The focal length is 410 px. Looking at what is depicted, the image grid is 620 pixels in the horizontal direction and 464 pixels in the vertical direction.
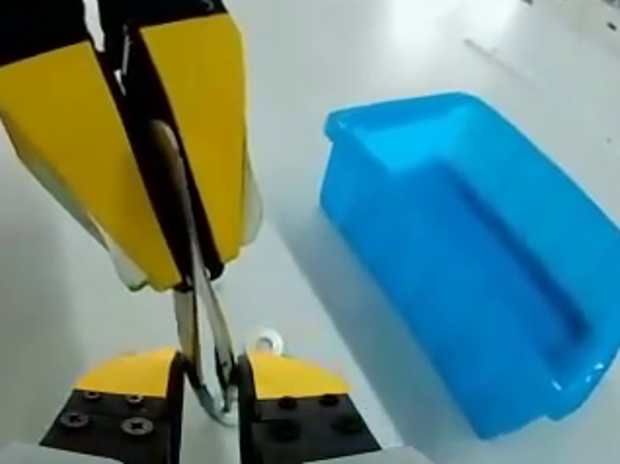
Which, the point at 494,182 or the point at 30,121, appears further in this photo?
the point at 494,182

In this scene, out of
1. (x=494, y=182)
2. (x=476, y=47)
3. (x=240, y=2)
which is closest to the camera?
(x=494, y=182)

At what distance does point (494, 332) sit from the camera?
0.457ft

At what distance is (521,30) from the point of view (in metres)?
0.62

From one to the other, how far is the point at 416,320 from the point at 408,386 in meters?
0.03

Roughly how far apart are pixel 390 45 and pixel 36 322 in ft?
1.35

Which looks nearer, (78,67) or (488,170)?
(78,67)

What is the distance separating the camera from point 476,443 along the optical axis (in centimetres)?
15.1

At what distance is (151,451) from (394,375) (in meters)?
0.12

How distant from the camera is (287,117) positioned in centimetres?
27.5

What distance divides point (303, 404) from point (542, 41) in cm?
77.9

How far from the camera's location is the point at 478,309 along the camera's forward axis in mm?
144

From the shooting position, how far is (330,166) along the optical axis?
7.91 inches

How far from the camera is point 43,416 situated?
0.389ft

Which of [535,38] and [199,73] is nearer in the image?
[199,73]

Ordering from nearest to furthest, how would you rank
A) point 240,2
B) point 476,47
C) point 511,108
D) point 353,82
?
point 353,82 → point 511,108 → point 240,2 → point 476,47

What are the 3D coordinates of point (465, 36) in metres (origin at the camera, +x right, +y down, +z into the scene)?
(0.229, -0.255, 0.500)

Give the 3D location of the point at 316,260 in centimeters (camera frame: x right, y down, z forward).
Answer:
(0.4, 1.4, 19.9)

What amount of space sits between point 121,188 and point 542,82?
54.2 centimetres

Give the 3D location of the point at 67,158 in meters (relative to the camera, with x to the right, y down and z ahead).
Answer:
(-0.040, -0.011, 0.059)

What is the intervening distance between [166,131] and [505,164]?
0.725 feet

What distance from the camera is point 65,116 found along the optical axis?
0.06 meters

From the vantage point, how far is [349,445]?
2.85 inches
